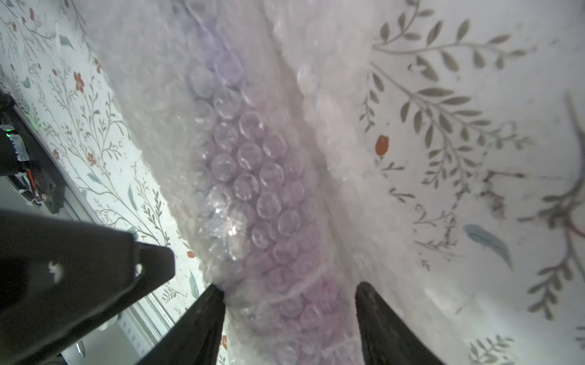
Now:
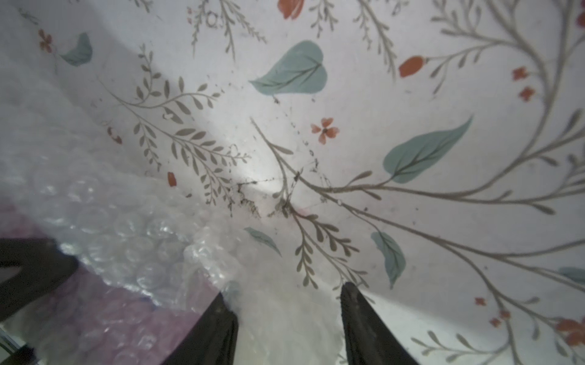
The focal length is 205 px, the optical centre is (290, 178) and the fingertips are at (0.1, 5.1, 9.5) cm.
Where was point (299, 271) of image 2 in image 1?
[531, 294]
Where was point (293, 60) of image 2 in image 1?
out of view
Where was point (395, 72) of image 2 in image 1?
out of view
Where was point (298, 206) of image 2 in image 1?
[581, 221]
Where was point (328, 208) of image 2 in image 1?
out of view
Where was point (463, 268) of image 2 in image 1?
out of view
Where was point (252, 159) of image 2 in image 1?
[535, 146]
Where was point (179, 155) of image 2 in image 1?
[409, 118]
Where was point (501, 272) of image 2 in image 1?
out of view
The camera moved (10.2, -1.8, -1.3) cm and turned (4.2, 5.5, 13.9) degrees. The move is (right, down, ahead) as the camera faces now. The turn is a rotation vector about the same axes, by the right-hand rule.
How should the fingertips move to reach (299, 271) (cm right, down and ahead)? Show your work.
Match in image 1: (531, 294)
Lens distortion: small
Corrected for the turn = (531, 294) rotated by (-4.2, -5.5, -13.9) degrees = (515, 245)
Parallax in x = 515 - 299 = 216 px
Pixels from centre = 515 - 290 = 225 px
Depth = (focal length * move right - pixels from centre * move ahead) / parallax = (205 * 10.2 - 225 * (-1.3)) / 216 = (2091 - (-292.5)) / 216 = 2383.5 / 216 = 11.0 cm
Right of the camera ≈ 0.5 cm
Down from the camera ≈ 4.7 cm
From the fingertips = (right, down, depth) - fingertips = (0.5, 4.7, 11.0) - (0.1, 5.1, 9.5) = (0.4, -0.4, 1.5) cm
Would the fingertips close on that exact spot? no
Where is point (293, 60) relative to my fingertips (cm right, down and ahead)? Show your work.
Match in image 1: out of view, so can't triangulate
Depth ≈ 8.7 cm
Right of the camera ≈ 0.1 cm
Down from the camera ≈ -4.7 cm
From the fingertips = (right, down, depth) - fingertips = (0.1, -4.7, 8.7) - (0.1, 5.1, 9.5) = (0.0, -9.8, -0.8) cm
Would the fingertips close on that exact spot? no
